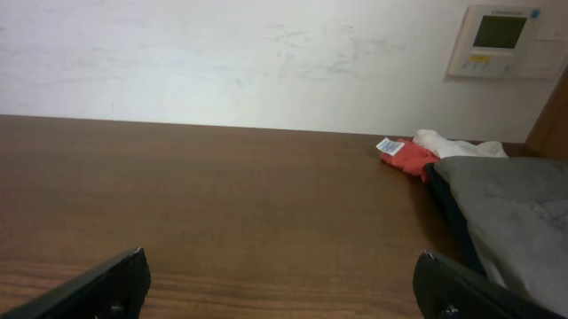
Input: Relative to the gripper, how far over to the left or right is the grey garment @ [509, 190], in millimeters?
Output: 291mm right
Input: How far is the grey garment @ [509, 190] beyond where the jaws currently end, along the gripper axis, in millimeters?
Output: 246mm
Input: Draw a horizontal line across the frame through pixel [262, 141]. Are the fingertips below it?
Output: yes
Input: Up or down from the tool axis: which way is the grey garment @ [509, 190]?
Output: down
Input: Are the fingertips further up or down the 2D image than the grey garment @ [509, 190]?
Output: down
